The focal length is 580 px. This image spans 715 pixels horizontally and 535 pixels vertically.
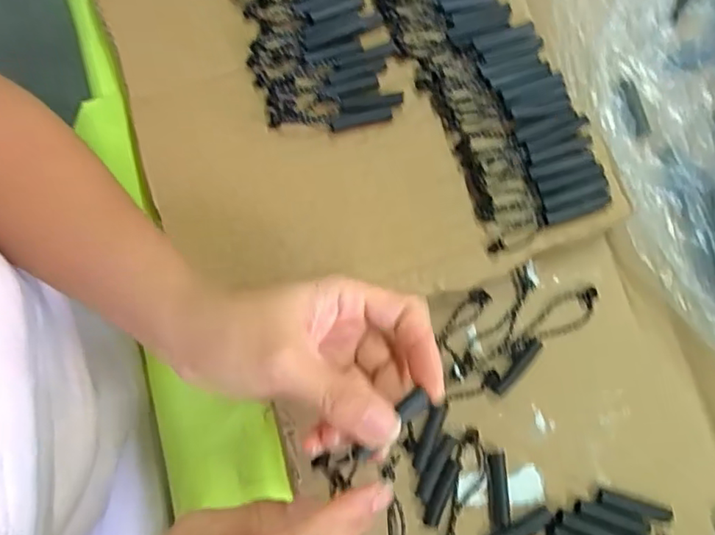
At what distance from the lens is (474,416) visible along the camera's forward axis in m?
0.325

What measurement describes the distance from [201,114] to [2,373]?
0.613ft

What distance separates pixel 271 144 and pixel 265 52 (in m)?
0.061

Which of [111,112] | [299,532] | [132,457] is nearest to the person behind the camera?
[299,532]

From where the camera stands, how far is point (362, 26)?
0.362 m

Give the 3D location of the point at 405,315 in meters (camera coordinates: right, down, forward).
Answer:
(0.020, 0.020, 0.243)

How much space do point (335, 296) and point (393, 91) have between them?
16.0cm

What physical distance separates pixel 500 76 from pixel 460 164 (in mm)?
60

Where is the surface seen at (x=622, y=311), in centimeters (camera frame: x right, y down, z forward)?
(15.1, 2.5, 33.2)

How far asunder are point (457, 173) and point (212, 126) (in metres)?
0.149

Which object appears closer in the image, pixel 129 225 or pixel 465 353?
pixel 129 225

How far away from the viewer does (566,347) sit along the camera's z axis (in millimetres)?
332

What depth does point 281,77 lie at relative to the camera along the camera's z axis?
0.355 meters

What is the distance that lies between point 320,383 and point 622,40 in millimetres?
278

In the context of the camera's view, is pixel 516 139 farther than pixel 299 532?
Yes

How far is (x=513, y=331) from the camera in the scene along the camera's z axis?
33.3 centimetres

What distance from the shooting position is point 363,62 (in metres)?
0.354

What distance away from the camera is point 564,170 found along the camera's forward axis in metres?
0.325

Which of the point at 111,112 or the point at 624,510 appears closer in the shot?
the point at 624,510

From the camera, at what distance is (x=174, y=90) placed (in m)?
0.359

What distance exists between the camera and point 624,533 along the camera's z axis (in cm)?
30.2

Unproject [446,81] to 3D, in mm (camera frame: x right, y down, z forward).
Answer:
(53, -112, 351)

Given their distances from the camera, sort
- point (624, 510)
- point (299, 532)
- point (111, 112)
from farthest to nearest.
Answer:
point (111, 112) → point (624, 510) → point (299, 532)
